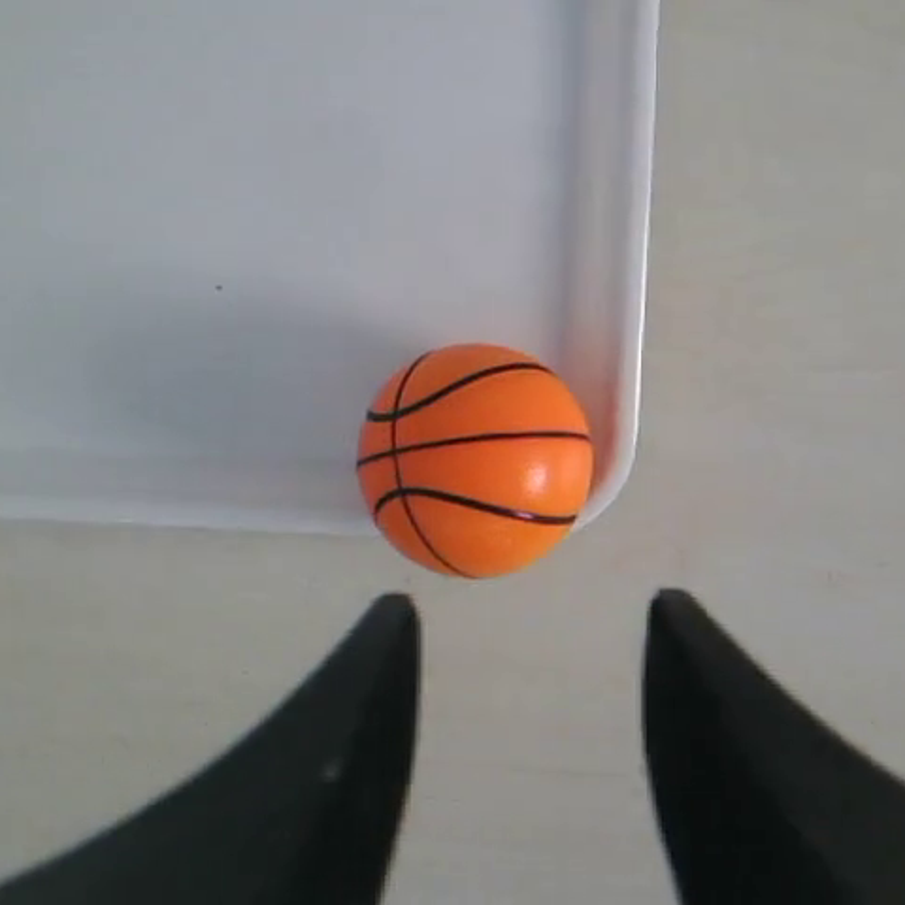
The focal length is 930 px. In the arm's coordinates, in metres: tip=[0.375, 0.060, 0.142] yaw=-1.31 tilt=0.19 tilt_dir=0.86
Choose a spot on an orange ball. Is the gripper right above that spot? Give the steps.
Orange ball: pixel (474, 438)
Where the gripper would land: (574, 461)
Offset right in the image ~ -0.023 m
Offset up in the image ~ 0.007 m
Image right, in the arm's axes = (cos(yaw), sin(yaw)) = (cos(-1.31), sin(-1.31)) = (0.258, -0.966)
Image up, in the arm's axes = (-sin(yaw), cos(yaw)) = (0.966, 0.258)
Move = offset right * image right + offset up * image up = -0.023 * (0.258, -0.966) + 0.007 * (0.966, 0.258) = (0.001, 0.024) m
Target = tip + move = (0.375, 0.060) + (0.001, 0.024) = (0.376, 0.084) m
Length of the move = sqrt(0.001**2 + 0.024**2) = 0.024 m
Lined up (within 0.02 m)? 0.024 >= 0.02, so no
